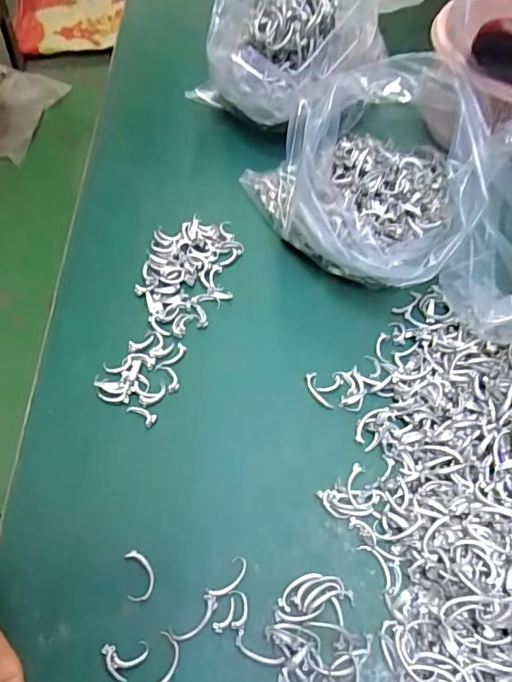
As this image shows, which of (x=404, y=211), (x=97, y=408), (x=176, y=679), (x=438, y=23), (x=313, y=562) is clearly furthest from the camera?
(x=438, y=23)

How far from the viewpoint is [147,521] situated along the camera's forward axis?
30.6 centimetres

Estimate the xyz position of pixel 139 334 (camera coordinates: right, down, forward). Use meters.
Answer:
(-0.084, -0.004, 0.371)

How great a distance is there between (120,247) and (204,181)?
0.328 ft

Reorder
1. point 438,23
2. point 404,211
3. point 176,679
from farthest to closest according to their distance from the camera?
point 438,23
point 404,211
point 176,679

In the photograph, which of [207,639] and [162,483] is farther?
[162,483]

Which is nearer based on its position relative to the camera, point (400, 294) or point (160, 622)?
point (160, 622)

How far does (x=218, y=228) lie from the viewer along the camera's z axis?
1.430 feet

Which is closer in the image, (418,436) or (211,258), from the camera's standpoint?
(418,436)

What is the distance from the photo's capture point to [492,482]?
32.3 cm

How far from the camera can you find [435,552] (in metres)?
0.30

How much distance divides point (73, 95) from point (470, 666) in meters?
1.59

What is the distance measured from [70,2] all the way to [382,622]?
1.97 m

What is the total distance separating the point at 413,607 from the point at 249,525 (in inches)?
4.13

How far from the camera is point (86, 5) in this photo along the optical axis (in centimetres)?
169.6

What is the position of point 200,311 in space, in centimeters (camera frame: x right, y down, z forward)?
(-4.2, -2.0, 39.1)

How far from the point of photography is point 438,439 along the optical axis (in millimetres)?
343

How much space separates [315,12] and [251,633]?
43.3 centimetres

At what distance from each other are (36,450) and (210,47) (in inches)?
13.39

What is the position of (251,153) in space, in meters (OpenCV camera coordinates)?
(-0.005, -0.165, 0.489)

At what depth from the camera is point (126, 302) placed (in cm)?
38.8

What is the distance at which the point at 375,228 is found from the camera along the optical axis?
40.2 centimetres

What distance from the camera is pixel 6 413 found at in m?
1.07
